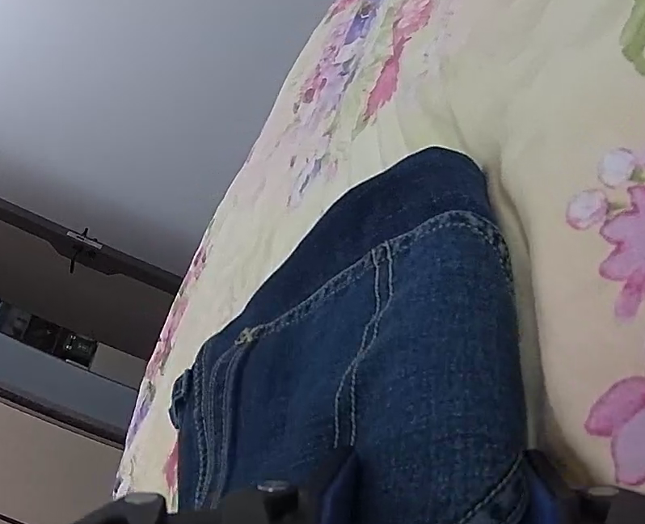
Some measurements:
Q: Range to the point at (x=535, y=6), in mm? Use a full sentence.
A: The distance between the lens and the point at (x=535, y=6) is 234 mm.
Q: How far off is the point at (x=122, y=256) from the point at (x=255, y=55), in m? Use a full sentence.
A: The estimated distance from the point at (x=122, y=256) to the point at (x=255, y=55) is 1.056 m.
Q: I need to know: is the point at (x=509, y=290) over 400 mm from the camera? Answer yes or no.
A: no
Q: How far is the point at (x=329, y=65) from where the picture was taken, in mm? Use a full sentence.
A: Along the camera's viewing axis, the point at (x=329, y=65) is 686 mm out.
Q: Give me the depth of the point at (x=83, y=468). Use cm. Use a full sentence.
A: The range from the camera to the point at (x=83, y=468) is 206.7 cm.
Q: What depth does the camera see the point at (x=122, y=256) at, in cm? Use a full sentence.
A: The estimated depth of the point at (x=122, y=256) from the camera is 260.2 cm.
